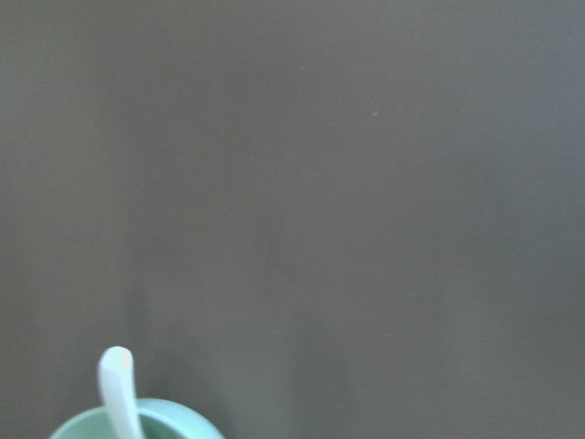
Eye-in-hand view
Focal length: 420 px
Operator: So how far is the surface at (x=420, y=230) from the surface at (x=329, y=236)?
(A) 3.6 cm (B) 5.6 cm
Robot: (B)
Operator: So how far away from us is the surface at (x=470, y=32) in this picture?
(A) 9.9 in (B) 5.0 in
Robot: (A)
